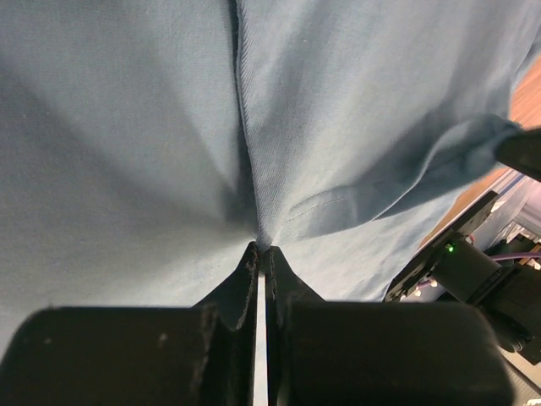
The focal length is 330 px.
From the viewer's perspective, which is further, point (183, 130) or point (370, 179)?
point (370, 179)

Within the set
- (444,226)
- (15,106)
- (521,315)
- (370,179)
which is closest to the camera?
(15,106)

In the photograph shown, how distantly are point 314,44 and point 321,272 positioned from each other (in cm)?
17.2

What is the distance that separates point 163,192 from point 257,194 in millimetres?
38

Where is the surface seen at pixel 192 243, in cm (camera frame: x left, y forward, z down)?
(3.3, 14.0, 1.6)

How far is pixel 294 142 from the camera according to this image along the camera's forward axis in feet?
0.434

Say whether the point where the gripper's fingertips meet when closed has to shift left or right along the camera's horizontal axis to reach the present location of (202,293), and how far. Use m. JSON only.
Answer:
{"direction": "left", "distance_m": 0.032}

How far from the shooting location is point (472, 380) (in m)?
0.029

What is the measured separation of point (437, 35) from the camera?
0.148m

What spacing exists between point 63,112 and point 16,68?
0.013m

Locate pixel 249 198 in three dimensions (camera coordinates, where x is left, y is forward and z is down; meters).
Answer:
(0.009, 0.144, -0.003)

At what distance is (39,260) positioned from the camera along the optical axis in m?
0.102

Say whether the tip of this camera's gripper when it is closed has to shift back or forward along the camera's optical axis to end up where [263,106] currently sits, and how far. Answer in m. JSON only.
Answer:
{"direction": "back", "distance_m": 0.034}

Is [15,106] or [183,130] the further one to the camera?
[183,130]

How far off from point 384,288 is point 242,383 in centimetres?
32.8

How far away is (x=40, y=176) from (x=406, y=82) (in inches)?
5.99

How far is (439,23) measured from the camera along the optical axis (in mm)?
144

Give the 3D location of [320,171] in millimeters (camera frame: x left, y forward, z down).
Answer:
(-24, 160, -16)

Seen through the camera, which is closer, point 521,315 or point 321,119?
point 321,119

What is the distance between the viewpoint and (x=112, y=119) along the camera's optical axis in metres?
0.089

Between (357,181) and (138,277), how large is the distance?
12.2 centimetres

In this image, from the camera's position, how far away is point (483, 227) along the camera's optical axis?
518mm

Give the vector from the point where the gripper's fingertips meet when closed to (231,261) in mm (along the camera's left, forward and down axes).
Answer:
(17, 16, 10)

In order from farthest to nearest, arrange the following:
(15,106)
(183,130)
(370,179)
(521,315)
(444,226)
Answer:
(444,226)
(521,315)
(370,179)
(183,130)
(15,106)

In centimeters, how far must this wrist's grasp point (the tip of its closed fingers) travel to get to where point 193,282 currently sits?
3.9

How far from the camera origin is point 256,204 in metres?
0.140

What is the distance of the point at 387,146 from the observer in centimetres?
18.2
